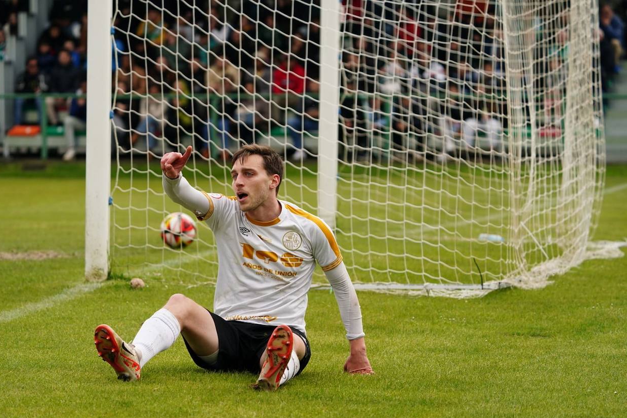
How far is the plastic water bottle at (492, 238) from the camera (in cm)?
1909.4
